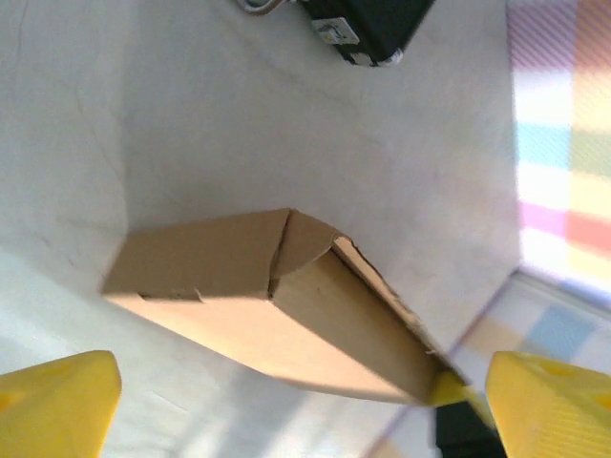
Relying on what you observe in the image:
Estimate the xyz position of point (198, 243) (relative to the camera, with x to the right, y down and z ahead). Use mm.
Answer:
(-65, 9, 238)

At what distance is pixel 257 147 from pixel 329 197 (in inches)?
4.31

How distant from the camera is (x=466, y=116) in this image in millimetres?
506

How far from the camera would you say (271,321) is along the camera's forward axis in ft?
0.698

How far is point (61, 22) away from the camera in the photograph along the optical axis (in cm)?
22.7

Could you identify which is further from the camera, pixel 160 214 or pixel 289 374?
pixel 289 374

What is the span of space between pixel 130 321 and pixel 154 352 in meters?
0.046

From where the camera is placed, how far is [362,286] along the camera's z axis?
0.250 meters

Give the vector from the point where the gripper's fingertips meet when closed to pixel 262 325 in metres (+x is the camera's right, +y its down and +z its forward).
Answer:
(-0.024, 0.023, 0.135)

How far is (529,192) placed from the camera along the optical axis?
2.183 feet

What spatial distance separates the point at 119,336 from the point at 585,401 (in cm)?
33.9

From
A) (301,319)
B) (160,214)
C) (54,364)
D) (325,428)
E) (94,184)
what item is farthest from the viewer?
(325,428)

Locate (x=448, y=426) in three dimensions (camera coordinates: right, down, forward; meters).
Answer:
(0.135, 0.178, 0.338)

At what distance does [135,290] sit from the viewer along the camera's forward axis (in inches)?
10.01

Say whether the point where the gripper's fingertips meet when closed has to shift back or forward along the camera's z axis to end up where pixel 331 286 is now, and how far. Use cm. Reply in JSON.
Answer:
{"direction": "forward", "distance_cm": 13.1}

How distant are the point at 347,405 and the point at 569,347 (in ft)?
1.573

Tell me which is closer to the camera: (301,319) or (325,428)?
(301,319)

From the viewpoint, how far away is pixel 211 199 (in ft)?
1.083

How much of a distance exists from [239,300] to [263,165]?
181 millimetres

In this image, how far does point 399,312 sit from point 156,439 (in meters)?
0.299

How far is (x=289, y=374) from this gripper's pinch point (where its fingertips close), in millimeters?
291

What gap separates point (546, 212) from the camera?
67.1 centimetres

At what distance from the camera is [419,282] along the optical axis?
59.2 centimetres

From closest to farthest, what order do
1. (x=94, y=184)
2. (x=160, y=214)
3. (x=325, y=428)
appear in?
(x=94, y=184), (x=160, y=214), (x=325, y=428)

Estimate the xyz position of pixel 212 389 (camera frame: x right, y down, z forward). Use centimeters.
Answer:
(-9.7, 17.7, 41.3)

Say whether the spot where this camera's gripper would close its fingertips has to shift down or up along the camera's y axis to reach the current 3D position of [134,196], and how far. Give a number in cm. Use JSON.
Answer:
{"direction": "up", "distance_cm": 6.2}

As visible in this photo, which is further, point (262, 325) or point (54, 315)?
point (54, 315)
